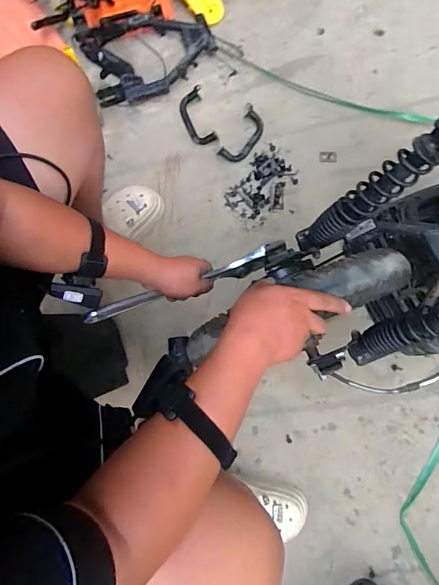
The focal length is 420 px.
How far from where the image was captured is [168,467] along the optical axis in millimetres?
368

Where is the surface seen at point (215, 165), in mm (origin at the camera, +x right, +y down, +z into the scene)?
(-9, -320, 1048)

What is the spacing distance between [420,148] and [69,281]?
0.473 meters

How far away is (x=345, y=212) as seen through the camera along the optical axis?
61.3cm

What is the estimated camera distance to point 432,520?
880mm

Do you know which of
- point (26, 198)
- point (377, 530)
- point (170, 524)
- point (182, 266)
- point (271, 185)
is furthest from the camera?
point (271, 185)

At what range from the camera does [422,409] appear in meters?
0.938

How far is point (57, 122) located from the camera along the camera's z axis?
1.774 ft

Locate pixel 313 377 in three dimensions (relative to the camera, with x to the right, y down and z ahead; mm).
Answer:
(208, 190, 927)

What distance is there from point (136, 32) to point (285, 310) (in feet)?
3.273

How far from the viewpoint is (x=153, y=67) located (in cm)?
109.4

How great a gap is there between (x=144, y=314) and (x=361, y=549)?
2.247ft

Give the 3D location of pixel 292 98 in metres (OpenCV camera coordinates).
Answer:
(0.190, -0.504, 1.084)

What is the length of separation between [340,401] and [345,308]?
465mm

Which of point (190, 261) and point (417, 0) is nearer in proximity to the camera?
point (190, 261)

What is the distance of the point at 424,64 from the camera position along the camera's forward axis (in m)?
1.112

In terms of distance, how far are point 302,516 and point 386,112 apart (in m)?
0.978

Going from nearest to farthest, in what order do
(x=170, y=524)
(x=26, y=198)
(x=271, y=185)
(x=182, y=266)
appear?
(x=170, y=524), (x=26, y=198), (x=182, y=266), (x=271, y=185)

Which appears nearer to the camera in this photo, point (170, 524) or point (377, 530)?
point (170, 524)

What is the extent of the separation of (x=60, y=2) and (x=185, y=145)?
0.495 meters

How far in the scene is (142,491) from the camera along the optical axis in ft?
1.163

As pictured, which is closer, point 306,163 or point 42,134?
point 42,134

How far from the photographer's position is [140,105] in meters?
1.088
